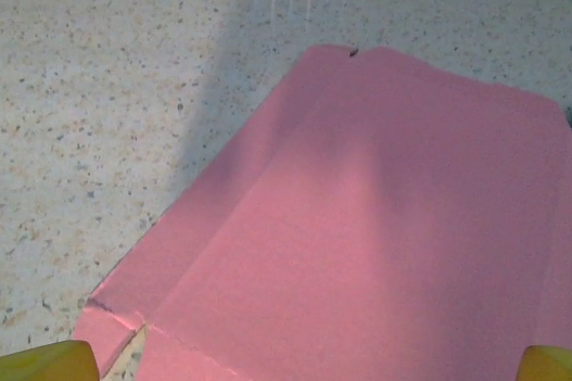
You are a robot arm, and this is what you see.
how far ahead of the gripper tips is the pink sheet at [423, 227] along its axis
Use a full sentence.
Looking down the gripper's axis, the fingertips are behind the pink sheet at [423, 227] by 4.0 in.
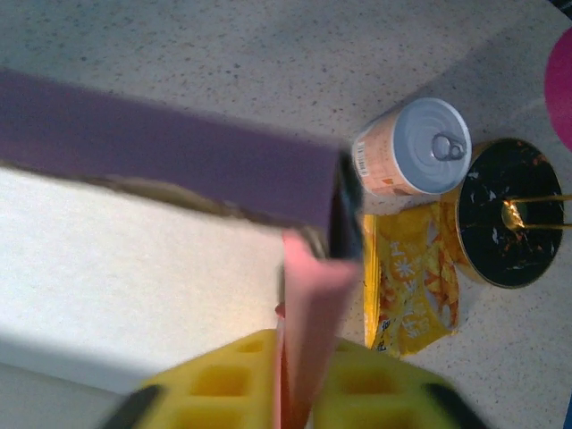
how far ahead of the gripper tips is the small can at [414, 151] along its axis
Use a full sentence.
Looking down the gripper's axis, the fingertips are behind the small can at [414, 151] by 7.6 in.
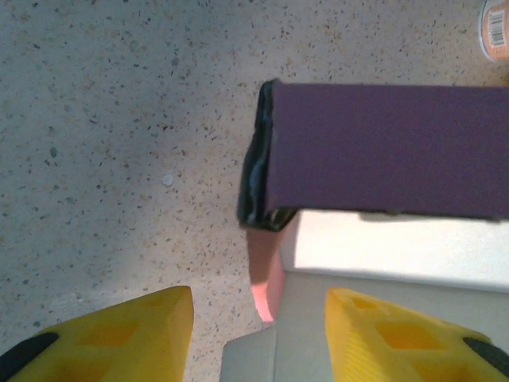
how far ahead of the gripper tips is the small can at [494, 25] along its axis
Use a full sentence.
Looking down the gripper's axis, the fingertips are behind the small can at [494, 25] by 9.4 in.
